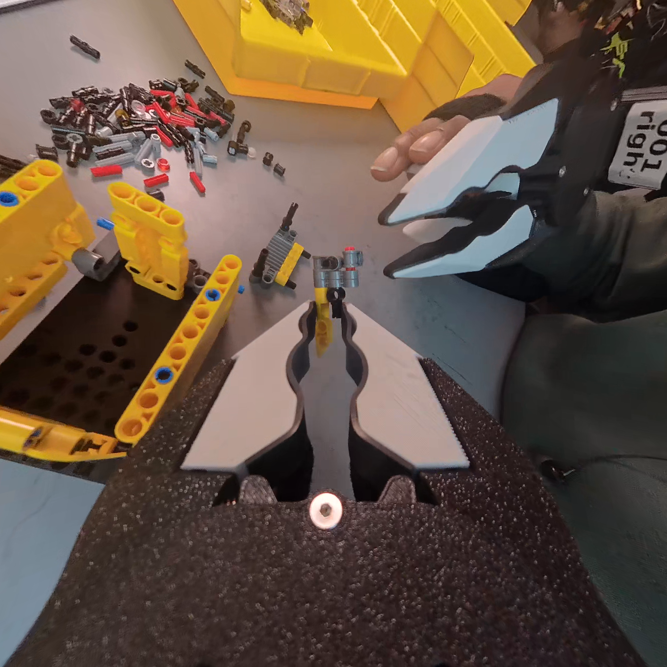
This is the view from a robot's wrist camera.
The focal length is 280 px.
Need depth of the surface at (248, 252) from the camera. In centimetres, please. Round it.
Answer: 20 cm
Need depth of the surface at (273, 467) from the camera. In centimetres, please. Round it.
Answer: 7 cm
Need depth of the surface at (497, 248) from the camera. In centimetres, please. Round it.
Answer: 16 cm
